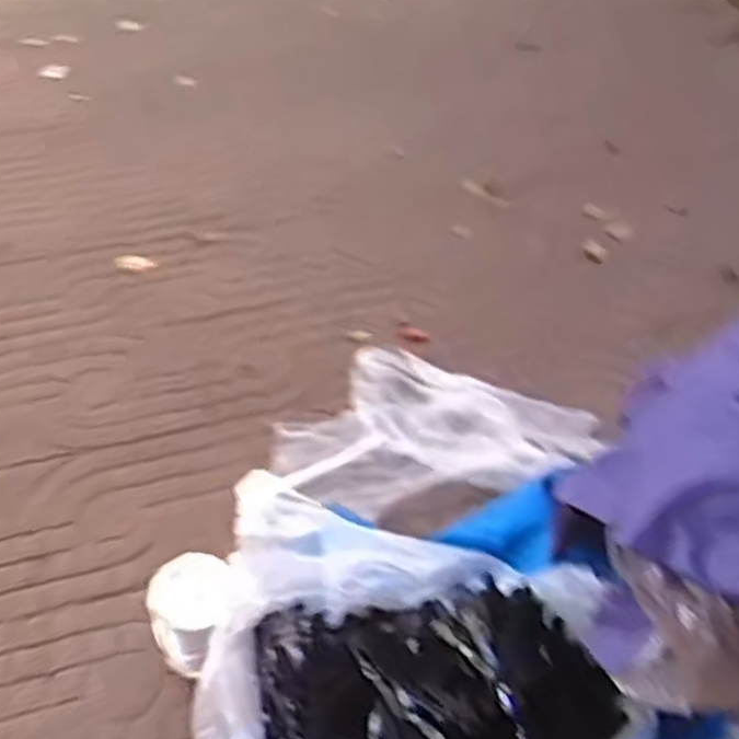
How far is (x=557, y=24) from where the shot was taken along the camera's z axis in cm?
187.1

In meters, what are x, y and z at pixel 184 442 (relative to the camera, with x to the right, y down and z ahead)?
(-0.276, 0.108, 1.295)

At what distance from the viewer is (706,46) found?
1.50m

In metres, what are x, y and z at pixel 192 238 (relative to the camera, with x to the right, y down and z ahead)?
(-0.342, -0.257, 1.652)

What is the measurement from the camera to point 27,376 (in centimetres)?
136.5

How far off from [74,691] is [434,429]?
58.6 cm

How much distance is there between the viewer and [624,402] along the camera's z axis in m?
1.08

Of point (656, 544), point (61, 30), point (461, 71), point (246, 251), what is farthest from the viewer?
point (61, 30)

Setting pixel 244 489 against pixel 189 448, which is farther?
pixel 189 448

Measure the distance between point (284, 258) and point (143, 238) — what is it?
33.1cm

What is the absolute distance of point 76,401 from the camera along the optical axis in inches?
52.35

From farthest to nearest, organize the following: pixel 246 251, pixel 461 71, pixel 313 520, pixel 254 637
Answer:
pixel 461 71 > pixel 246 251 > pixel 313 520 > pixel 254 637

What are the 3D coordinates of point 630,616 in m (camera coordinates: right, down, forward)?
(0.267, 0.251, 0.871)

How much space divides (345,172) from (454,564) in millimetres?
1115

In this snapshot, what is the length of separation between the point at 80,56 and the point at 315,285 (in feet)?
4.62

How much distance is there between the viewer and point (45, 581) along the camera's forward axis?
3.584 ft

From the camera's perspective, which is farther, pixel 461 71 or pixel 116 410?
pixel 461 71

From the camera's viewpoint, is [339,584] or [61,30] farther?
[61,30]

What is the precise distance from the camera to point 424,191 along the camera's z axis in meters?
1.85

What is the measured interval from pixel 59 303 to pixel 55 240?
0.527 feet

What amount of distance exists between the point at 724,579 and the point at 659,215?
1.26 m

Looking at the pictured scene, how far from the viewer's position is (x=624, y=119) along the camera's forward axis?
5.823 ft

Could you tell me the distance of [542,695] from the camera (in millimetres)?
928
